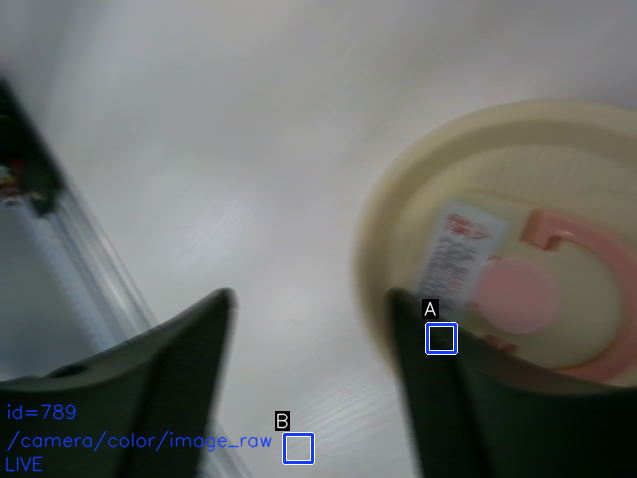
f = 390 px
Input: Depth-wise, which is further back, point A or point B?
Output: Point B.
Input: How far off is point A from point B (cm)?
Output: 24.7 centimeters.
